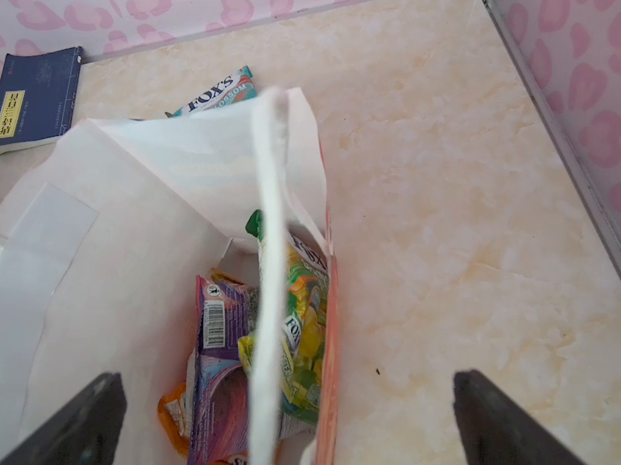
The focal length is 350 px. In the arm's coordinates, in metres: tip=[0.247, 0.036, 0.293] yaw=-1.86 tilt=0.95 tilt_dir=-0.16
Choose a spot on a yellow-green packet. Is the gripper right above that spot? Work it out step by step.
Yellow-green packet: at (303, 312)
Going straight down, the gripper lands at: (332, 386)
Gap right in the image: about -0.012 m
Gap up in the image: about 0.045 m
Image right, in the arm's axes = (cos(yaw), sin(yaw)) = (cos(-1.86), sin(-1.86)) = (-0.285, -0.958)
Image up, in the arm's axes = (-sin(yaw), cos(yaw)) = (0.958, -0.285)
Move = gap right * image right + gap up * image up = -0.012 * (-0.285, -0.958) + 0.045 * (0.958, -0.285) = (0.047, -0.001) m
Target = tip + move = (0.247, 0.036) + (0.047, -0.001) = (0.294, 0.035) m
Length of the move = sqrt(0.047^2 + (-0.001)^2) = 0.047 m
Lined up (within 0.02 m)? 0.047 >= 0.02, so no
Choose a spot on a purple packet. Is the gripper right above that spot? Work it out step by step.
Purple packet: at (222, 328)
Going straight down, the gripper lands at: (332, 386)
Gap right in the image: about -0.083 m
Gap up in the image: about 0.040 m
Image right, in the arm's axes = (cos(yaw), sin(yaw)) = (cos(-1.86), sin(-1.86)) = (-0.285, -0.958)
Image up, in the arm's axes = (-sin(yaw), cos(yaw)) = (0.958, -0.285)
Move = gap right * image right + gap up * image up = -0.083 * (-0.285, -0.958) + 0.040 * (0.958, -0.285) = (0.062, 0.068) m
Target = tip + move = (0.247, 0.036) + (0.062, 0.068) = (0.309, 0.104) m
Length of the move = sqrt(0.062^2 + 0.068^2) = 0.092 m
Lined up (within 0.02 m)? 0.092 >= 0.02, so no
